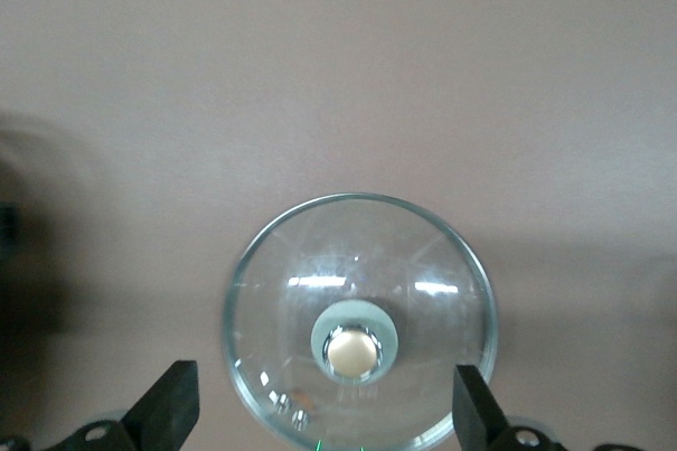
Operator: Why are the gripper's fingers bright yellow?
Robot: They aren't yellow; they're black.
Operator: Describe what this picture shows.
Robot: A round, see-through lid with a knob in the middle sits against a plain beige surface, with two dark gripper fingers reaching in from the bottom.
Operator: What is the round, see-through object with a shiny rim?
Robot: It is a clear lid, likely made of glass.
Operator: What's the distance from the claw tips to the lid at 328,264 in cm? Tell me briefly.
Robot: Distance from the fingertips to the lid at 328,264: 22.1 centimeters.
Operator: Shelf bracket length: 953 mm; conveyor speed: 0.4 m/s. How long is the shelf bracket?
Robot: 953 mm
